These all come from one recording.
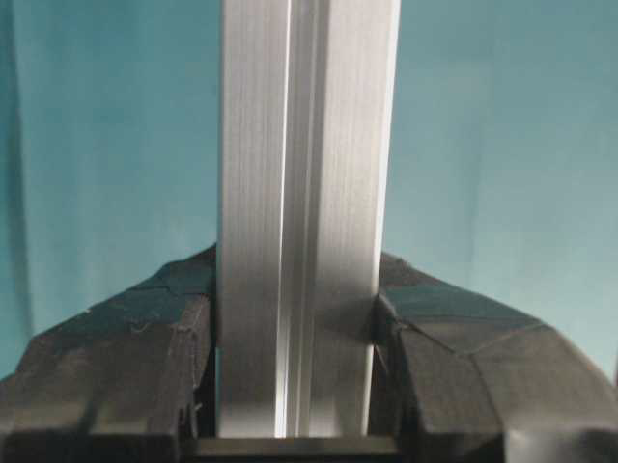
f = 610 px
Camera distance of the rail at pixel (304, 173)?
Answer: Approximately 110 millimeters
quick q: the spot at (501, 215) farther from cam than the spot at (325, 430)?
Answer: Yes
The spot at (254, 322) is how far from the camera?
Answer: Approximately 113 millimeters
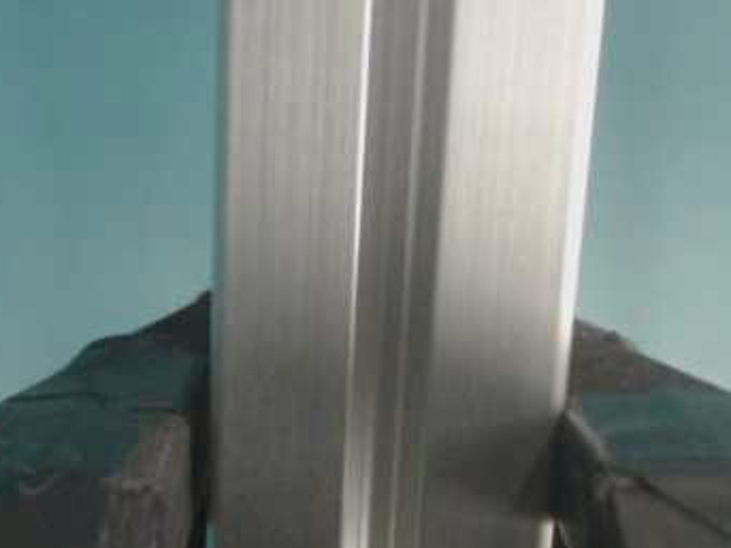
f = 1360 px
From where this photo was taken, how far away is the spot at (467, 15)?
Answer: Approximately 105 millimeters
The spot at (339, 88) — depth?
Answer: Approximately 107 millimeters
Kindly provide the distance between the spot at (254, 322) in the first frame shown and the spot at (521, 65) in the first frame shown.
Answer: Approximately 387 millimeters
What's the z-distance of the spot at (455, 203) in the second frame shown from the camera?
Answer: Approximately 108 millimeters
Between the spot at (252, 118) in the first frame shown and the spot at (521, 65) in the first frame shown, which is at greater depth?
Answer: The spot at (521, 65) in the first frame shown
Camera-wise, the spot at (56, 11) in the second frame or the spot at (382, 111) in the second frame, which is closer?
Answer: The spot at (382, 111) in the second frame
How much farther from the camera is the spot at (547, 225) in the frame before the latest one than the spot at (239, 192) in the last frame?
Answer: 353 millimeters
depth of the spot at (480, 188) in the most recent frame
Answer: Approximately 108 millimeters
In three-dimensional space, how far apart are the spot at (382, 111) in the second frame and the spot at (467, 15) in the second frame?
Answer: Approximately 11 millimeters
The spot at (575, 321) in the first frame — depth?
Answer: Approximately 478 millimeters
